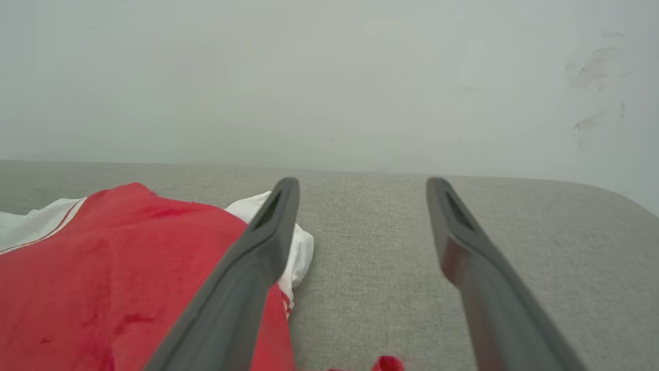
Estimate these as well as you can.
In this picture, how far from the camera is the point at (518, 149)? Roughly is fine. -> ~55 cm
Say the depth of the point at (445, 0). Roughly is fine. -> ~45 cm
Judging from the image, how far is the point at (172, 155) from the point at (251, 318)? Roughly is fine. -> ~65 cm
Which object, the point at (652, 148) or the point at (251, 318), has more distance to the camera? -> the point at (652, 148)
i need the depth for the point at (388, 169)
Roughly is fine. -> ~60 cm
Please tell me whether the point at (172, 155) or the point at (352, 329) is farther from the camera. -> the point at (172, 155)
